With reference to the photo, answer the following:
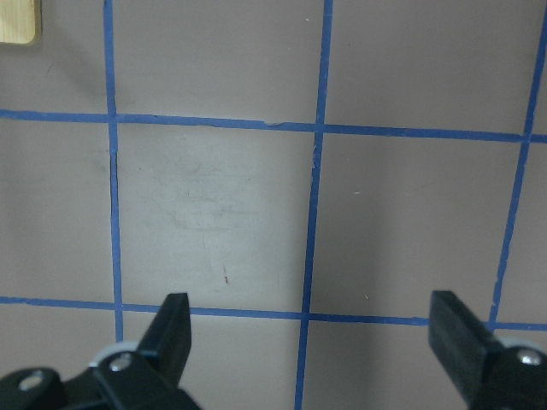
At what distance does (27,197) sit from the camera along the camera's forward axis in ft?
1.57

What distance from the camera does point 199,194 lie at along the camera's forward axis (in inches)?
18.72

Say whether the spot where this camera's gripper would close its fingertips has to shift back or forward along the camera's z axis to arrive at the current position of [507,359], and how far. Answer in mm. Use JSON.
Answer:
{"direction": "back", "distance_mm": 59}

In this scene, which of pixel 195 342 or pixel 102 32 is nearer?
pixel 102 32

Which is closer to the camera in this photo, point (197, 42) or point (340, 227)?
point (197, 42)

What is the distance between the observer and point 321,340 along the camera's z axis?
515 mm

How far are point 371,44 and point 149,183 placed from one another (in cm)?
29.8

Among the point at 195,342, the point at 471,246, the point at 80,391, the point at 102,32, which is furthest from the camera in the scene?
the point at 195,342

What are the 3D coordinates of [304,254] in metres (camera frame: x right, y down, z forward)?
(0.030, 0.063, 0.491)

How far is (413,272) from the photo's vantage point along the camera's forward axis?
49.4 centimetres

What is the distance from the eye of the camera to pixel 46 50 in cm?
44.3

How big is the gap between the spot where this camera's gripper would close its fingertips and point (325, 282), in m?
0.35

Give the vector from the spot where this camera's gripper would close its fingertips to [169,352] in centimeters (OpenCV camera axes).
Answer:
(-4.4, 0.5, -4.1)

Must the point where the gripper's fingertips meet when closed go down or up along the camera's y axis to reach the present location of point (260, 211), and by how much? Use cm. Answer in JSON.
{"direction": "up", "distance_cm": 2.9}

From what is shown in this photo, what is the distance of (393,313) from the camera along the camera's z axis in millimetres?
506

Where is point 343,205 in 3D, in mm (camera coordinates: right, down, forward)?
(75, 2, 477)

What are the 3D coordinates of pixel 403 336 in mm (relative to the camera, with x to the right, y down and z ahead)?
(158, 171, 513)

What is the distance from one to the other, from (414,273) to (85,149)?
421 millimetres

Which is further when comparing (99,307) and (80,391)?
(99,307)

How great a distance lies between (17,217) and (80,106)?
160mm

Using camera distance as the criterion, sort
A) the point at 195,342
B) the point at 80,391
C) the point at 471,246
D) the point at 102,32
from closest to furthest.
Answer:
the point at 80,391 → the point at 102,32 → the point at 471,246 → the point at 195,342

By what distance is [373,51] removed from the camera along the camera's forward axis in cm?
44.0

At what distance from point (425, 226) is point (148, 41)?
383 millimetres

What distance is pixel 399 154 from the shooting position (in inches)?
18.24

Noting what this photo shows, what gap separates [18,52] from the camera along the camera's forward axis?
1.453 feet

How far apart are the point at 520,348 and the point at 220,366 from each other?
47.8 centimetres

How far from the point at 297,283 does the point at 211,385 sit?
7.26 inches
